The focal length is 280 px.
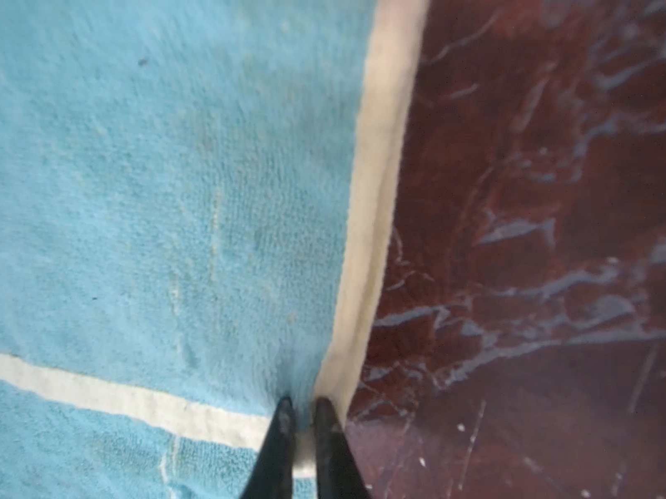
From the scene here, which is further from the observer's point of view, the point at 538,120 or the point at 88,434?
the point at 88,434

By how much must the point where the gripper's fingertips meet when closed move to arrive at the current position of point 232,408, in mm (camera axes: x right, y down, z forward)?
(-25, 4, 6)

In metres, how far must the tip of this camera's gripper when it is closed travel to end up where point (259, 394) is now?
0.014

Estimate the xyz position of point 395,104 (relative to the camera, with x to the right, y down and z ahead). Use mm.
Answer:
(14, -32, 68)

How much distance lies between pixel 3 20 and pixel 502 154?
12.3 centimetres

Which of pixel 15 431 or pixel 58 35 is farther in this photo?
pixel 15 431

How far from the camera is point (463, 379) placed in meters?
0.087

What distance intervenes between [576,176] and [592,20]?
28 mm

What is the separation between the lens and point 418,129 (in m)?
0.070

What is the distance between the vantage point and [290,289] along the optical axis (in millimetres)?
83

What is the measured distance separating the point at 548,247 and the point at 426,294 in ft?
0.098

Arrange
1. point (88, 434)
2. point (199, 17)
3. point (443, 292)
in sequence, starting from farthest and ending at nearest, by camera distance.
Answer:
point (88, 434), point (443, 292), point (199, 17)

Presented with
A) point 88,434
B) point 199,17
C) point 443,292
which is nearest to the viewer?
point 199,17

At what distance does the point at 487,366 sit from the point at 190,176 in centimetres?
9.6

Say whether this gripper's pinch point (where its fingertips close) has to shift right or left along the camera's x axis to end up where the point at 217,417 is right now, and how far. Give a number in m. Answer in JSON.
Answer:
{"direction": "left", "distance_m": 0.032}

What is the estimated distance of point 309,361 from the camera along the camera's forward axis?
0.091m

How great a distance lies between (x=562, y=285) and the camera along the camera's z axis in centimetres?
7.7

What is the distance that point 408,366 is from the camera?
0.088 meters

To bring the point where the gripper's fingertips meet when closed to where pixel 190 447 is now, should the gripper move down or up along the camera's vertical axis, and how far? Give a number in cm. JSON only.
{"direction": "down", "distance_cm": 2.2}

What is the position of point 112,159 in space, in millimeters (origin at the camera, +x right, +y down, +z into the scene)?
(-58, -22, 68)

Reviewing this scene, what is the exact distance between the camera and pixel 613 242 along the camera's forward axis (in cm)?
7.3

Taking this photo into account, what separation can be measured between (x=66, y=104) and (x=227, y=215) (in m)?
0.048

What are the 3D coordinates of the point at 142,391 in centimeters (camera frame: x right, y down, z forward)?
(-7.2, 5.0, 9.8)

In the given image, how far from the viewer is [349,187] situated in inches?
2.93

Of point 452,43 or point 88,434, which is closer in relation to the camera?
point 452,43

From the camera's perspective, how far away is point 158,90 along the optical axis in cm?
6.3

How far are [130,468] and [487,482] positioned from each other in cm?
13.6
